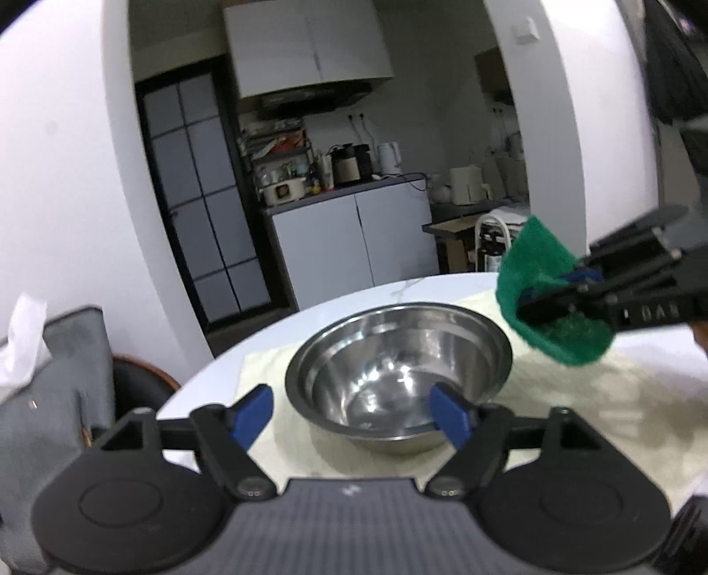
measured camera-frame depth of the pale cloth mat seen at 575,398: 19cm
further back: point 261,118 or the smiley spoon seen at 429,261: not in this picture
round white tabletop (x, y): 265,335
